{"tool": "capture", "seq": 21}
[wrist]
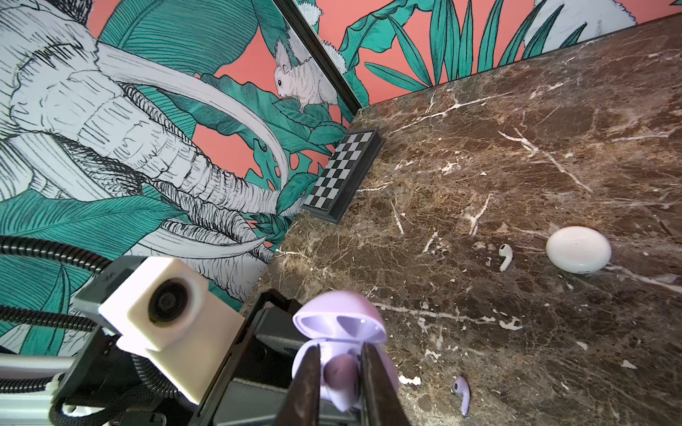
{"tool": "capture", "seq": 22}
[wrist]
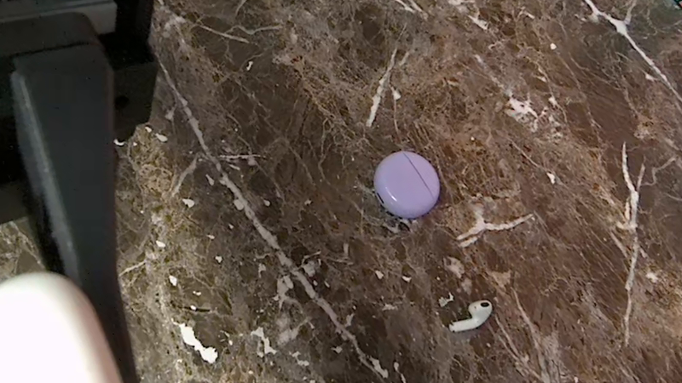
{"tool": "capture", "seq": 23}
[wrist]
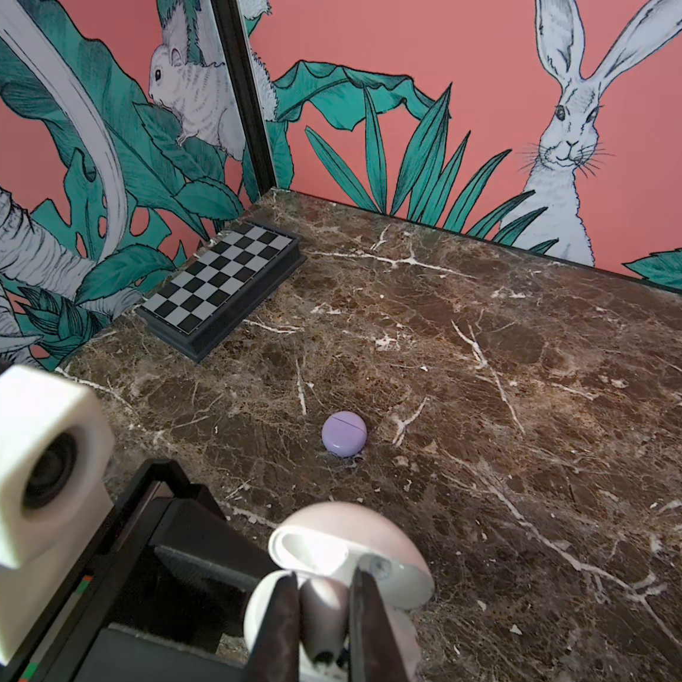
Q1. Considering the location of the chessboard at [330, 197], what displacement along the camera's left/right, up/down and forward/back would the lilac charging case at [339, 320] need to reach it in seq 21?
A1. left by 0.019 m; up by 0.093 m; forward by 0.465 m

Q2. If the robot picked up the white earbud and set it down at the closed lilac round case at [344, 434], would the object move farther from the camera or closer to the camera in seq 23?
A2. farther

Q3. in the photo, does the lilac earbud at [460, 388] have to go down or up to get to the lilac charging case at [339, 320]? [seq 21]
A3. up

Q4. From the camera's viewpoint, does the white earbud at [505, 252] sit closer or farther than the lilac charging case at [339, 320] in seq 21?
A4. farther

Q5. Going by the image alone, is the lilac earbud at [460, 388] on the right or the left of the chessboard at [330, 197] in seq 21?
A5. right

